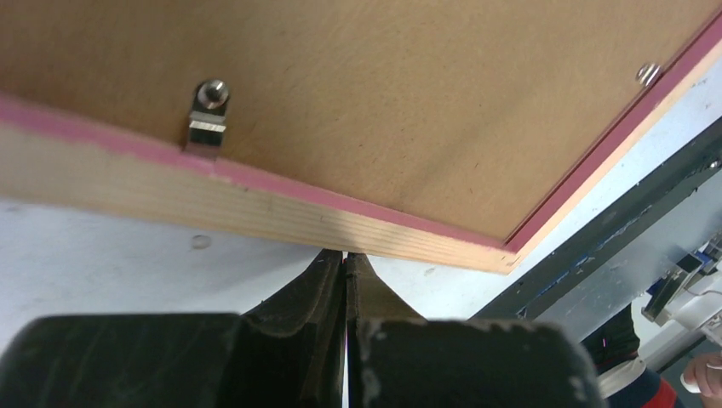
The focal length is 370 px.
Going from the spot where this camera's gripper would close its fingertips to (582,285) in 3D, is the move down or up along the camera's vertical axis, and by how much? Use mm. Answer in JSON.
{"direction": "down", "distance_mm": 70}

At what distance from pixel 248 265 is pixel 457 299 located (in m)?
0.17

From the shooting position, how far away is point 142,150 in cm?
8.9

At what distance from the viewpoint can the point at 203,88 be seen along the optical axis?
8.9cm

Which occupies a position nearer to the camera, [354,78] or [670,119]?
[354,78]

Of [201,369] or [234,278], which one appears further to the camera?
[234,278]

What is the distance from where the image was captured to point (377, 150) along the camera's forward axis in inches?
5.11

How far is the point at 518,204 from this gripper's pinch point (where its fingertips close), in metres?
0.11

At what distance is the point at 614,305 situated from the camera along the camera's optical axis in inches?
25.40

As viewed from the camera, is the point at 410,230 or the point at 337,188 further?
the point at 410,230

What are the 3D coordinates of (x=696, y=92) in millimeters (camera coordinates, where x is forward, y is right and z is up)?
(231, 214, 74)

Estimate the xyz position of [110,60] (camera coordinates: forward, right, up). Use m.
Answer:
(0.077, -0.052, 0.031)

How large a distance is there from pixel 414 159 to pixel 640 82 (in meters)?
0.13

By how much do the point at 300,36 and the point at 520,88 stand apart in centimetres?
9.3

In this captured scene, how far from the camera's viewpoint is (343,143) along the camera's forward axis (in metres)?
0.12

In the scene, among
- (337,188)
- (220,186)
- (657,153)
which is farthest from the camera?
(657,153)

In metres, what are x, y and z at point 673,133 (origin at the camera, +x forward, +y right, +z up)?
(0.259, 0.225, 0.053)

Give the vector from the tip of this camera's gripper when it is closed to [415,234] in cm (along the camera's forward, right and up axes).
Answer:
(1.4, 3.0, 0.6)

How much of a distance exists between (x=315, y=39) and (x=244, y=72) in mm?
20

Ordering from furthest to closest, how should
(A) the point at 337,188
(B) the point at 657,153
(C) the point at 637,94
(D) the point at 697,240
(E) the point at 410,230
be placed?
(D) the point at 697,240
(B) the point at 657,153
(C) the point at 637,94
(E) the point at 410,230
(A) the point at 337,188

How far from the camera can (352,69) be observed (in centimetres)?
10.5

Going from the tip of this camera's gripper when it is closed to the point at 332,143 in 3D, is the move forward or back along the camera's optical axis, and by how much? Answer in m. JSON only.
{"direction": "back", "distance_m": 0.031}

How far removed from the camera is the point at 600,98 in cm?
17.1

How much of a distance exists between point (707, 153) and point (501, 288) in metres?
0.23

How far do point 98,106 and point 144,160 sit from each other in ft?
0.05

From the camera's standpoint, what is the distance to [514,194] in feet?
0.64

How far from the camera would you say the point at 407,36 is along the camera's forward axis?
10.6 cm
